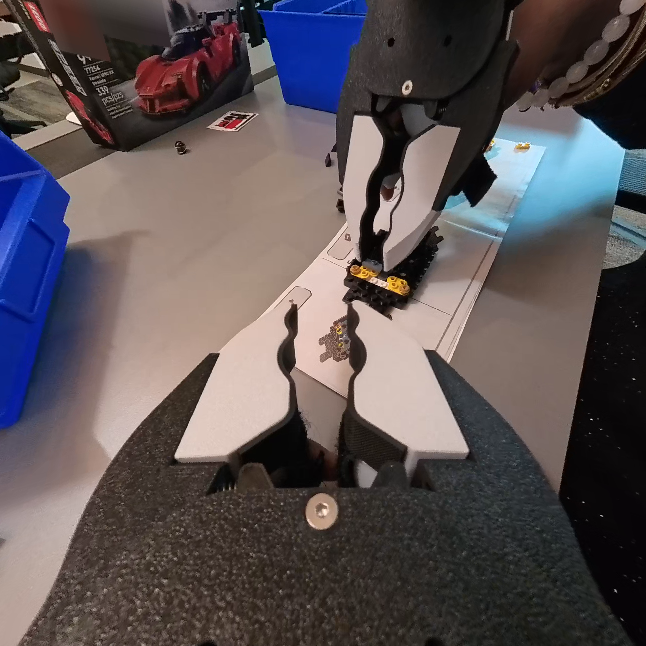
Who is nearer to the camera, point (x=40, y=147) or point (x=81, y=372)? point (x=81, y=372)
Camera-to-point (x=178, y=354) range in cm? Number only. 19.0
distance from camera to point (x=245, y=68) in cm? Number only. 45.3
